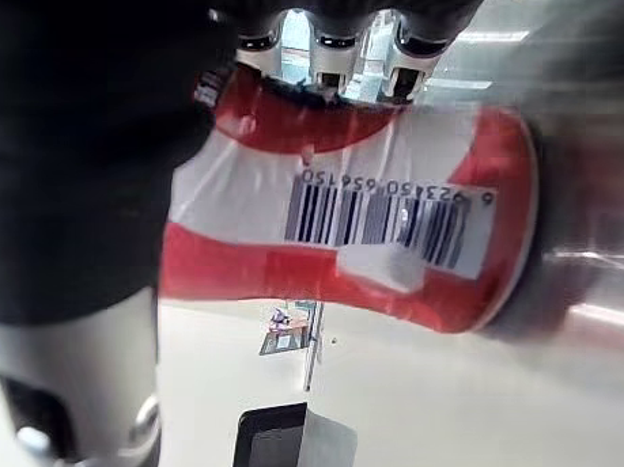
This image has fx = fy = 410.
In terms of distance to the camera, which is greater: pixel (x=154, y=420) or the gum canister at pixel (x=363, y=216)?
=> the gum canister at pixel (x=363, y=216)
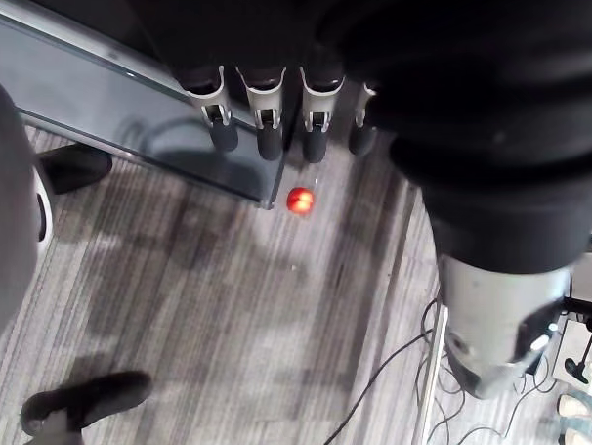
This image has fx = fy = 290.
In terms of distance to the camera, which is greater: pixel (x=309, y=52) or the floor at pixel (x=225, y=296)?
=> the floor at pixel (x=225, y=296)
